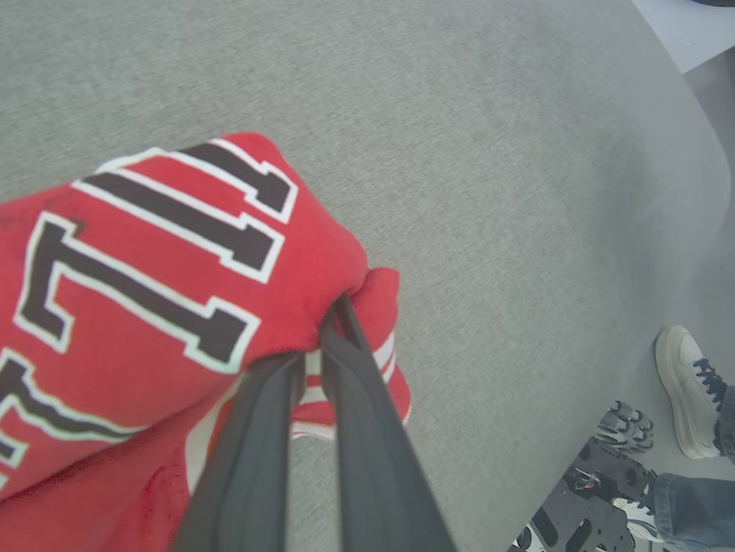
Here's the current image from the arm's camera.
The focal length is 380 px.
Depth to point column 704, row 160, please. about 17.0 inches
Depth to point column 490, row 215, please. about 10.6 inches
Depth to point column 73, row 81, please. about 6.9 inches
